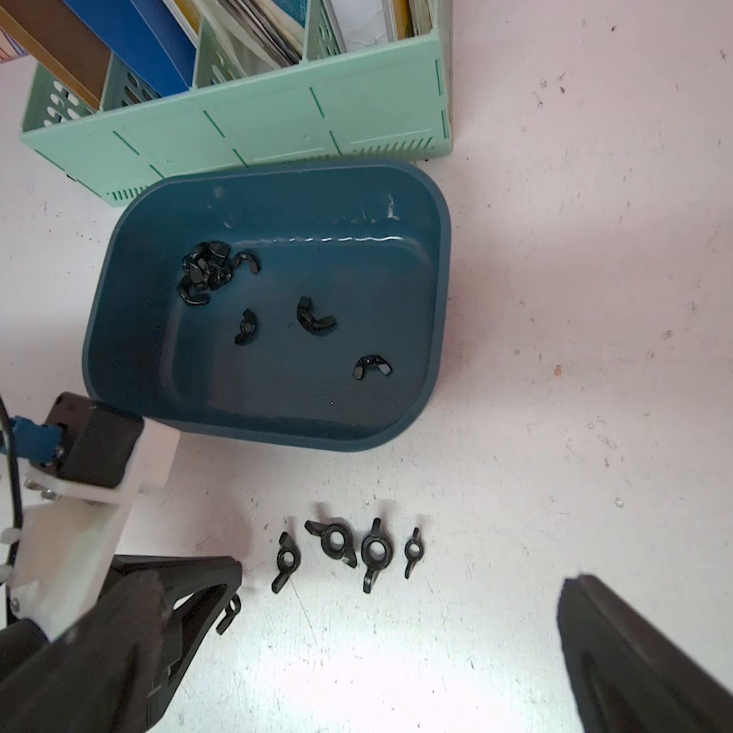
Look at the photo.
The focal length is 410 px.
Report the distance the storage box at (309, 203) lies ahead of the fingertips along the gripper's heading. (Unit: mm)

Roughly 251 mm.

Please give the horizontal and the vertical move that line up the jaws with the storage box at (309, 203). (Unit: mm)

46 mm left, 54 mm up.

